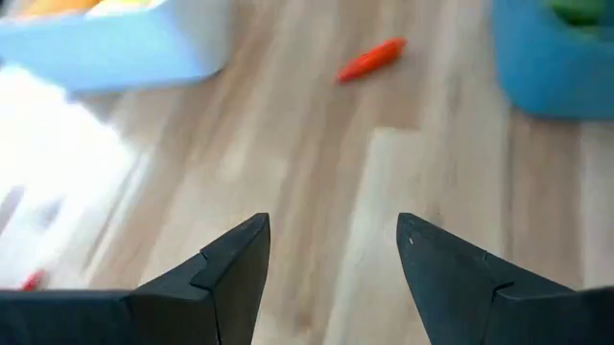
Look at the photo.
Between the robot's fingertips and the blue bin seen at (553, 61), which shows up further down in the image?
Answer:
the robot's fingertips
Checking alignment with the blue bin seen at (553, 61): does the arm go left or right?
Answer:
right
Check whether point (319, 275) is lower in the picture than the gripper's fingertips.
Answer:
yes
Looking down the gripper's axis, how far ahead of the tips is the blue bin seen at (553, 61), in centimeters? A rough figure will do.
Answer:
7cm
